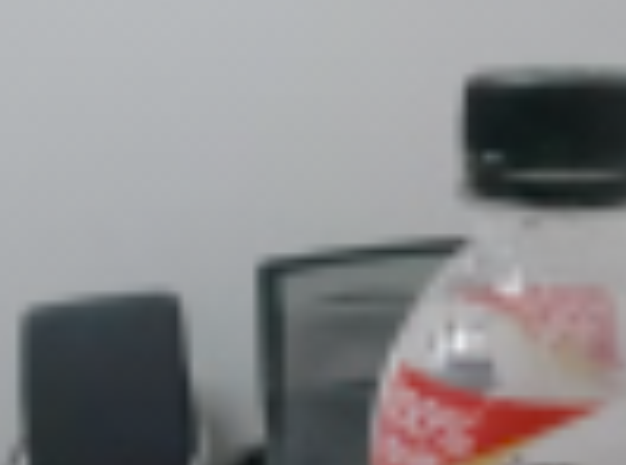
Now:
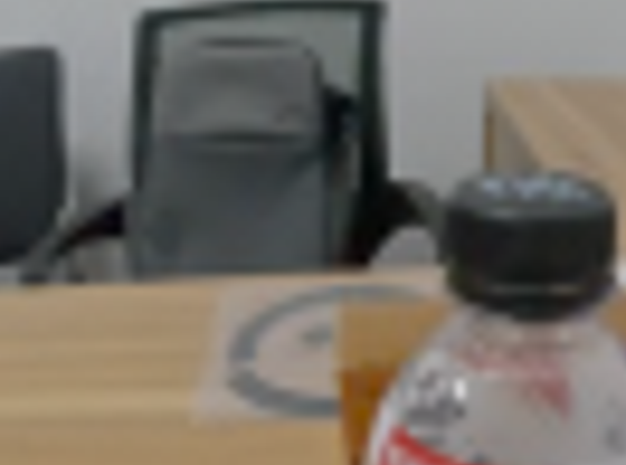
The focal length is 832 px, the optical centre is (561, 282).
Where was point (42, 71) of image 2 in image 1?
[164, 317]
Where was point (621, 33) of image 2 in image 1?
out of view
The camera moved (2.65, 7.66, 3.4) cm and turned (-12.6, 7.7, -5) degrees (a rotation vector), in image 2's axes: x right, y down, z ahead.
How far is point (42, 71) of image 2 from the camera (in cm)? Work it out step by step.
Match in image 1: (164, 317)
Lens distortion: too large to triangulate
Depth ~ 123.2 cm
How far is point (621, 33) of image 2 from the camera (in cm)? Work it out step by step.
Match in image 1: out of view, so can't triangulate
Depth ~ 171.0 cm
